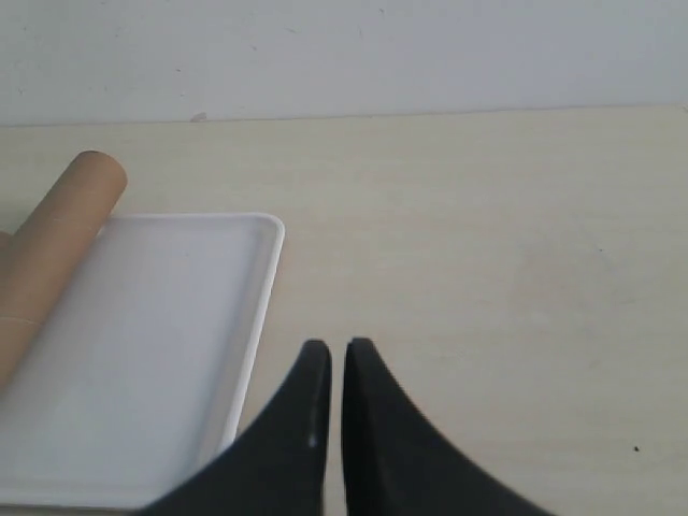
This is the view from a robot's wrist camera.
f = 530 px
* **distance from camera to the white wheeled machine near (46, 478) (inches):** not in the image
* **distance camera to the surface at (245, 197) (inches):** 20.8
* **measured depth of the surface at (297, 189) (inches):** 21.1
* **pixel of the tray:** (162, 355)
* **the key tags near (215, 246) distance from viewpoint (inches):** not found
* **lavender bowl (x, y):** can't see any lavender bowl
